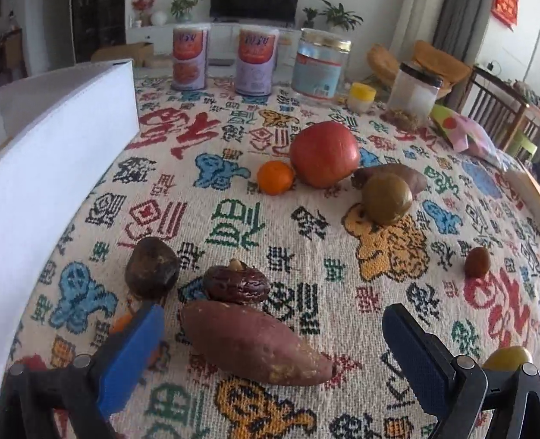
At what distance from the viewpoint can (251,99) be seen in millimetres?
403

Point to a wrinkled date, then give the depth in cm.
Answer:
(234, 284), 14.4 cm

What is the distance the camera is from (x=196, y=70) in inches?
15.34

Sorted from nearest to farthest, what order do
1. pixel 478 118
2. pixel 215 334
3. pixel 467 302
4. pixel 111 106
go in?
pixel 215 334
pixel 467 302
pixel 111 106
pixel 478 118

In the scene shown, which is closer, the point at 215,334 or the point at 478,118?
the point at 215,334

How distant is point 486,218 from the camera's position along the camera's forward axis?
28.5 cm

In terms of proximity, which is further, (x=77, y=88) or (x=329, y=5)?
(x=329, y=5)

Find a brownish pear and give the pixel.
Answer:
(387, 198)

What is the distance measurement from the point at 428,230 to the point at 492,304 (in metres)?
0.111

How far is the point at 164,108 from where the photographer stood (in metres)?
0.358

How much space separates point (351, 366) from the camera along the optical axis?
0.494 feet

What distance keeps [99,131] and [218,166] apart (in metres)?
0.133

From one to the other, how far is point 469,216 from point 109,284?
1.317ft

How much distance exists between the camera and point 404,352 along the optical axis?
0.084 m

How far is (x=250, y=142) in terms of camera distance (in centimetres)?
31.2

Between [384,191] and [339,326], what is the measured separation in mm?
124

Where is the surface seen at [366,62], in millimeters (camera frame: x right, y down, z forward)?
(1037, -1698, 2382)

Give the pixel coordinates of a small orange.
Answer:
(122, 323)

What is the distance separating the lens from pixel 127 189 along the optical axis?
0.235 m

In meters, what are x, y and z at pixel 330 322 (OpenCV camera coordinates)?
(0.042, 0.071, 0.172)

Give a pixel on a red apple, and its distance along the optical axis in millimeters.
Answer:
(325, 154), 230 millimeters

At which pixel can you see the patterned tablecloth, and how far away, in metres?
(382, 245), 0.225 metres

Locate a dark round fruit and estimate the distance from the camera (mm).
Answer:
[152, 268], 155 mm
